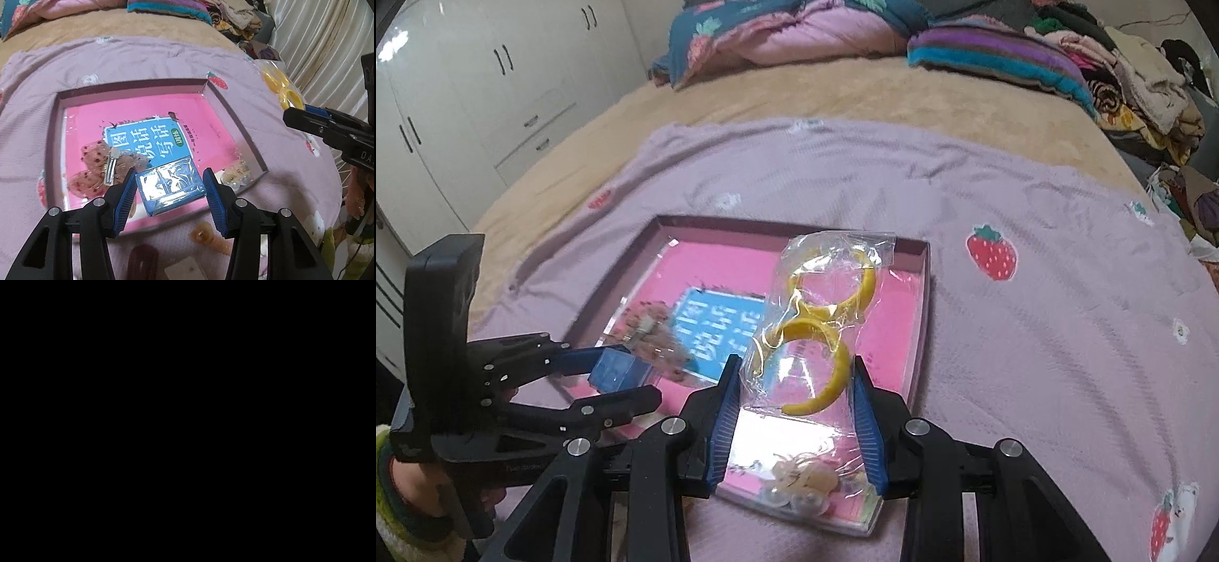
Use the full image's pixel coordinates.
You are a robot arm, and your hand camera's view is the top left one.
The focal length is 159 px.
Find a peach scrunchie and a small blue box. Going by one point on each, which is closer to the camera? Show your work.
Peach scrunchie: at (208, 236), depth: about 15.8 cm
Small blue box: at (171, 185), depth: about 9.8 cm
Compare the depths: 9.8 < 15.8
Answer: small blue box
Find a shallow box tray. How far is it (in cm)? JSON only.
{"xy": [231, 113], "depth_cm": 28.4}
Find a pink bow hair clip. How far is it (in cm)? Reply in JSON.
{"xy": [99, 168], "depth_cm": 17.2}
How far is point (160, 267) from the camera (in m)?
0.138
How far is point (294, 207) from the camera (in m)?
0.213
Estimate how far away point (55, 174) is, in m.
0.164
